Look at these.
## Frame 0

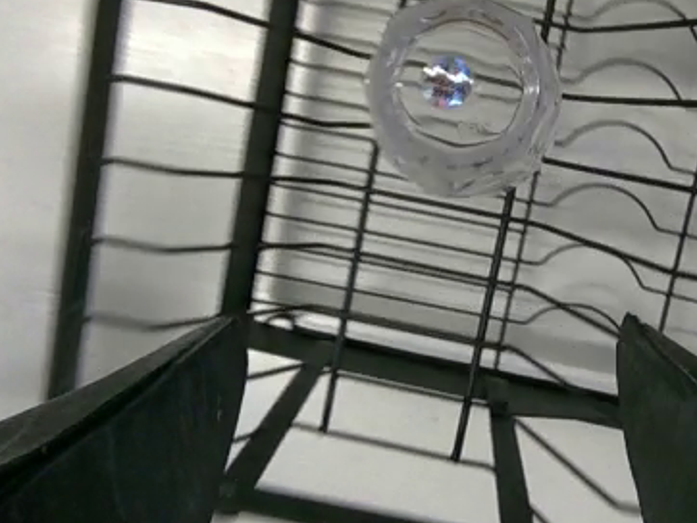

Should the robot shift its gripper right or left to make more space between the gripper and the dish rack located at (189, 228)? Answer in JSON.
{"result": "right"}
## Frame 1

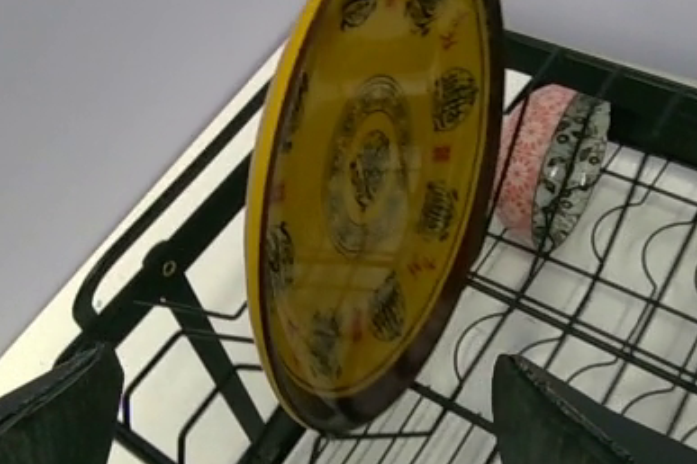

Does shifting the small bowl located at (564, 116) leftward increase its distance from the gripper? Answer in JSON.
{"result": false}
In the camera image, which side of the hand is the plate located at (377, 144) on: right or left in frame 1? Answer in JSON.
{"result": "right"}
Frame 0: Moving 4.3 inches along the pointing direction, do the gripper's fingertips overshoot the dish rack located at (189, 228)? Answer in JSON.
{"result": false}
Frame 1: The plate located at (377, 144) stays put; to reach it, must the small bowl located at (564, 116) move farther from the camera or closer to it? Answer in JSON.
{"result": "closer"}
